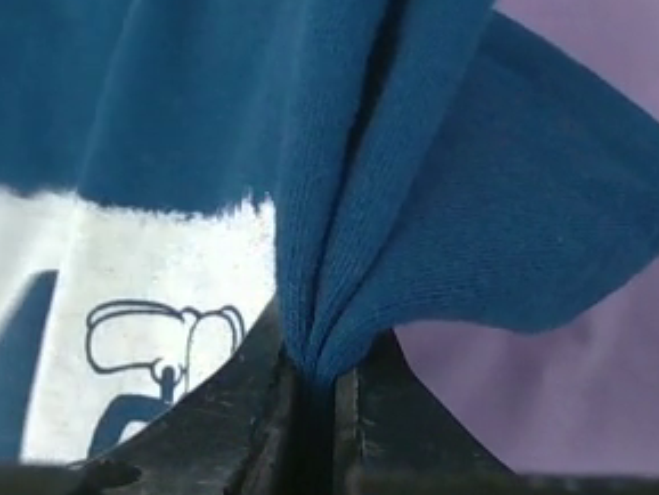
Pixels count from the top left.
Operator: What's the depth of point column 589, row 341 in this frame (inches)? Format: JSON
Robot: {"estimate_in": 10.4}
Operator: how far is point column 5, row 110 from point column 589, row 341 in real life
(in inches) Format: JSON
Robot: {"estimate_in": 7.0}
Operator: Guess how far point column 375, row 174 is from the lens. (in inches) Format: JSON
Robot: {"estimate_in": 4.6}
